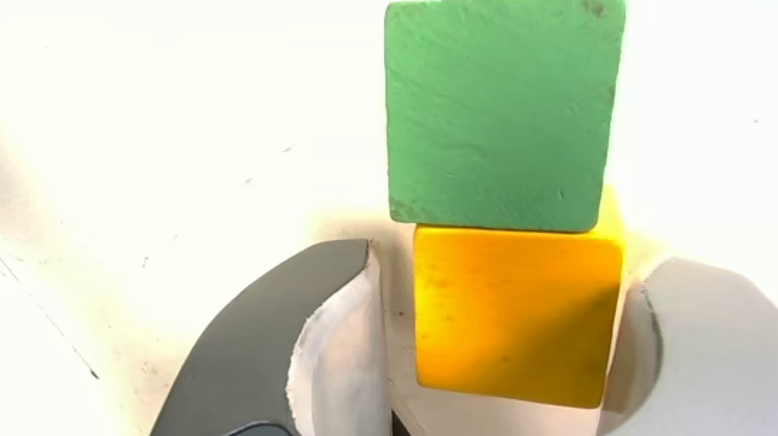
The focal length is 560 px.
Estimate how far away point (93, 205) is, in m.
0.185
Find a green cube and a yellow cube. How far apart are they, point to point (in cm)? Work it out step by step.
Green cube: pixel (499, 84), depth ~ 9.6 cm
Yellow cube: pixel (515, 304), depth ~ 11.2 cm
Gap across the image ~ 3.9 cm
Depth gap = 11.2 - 9.6 = 1.6 cm
Distance = sqrt(gap across the image**2 + depth gap**2) = sqrt(3.9**2 + 1.6**2) = 4.2 cm
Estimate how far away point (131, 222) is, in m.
0.183
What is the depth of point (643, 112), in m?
0.125
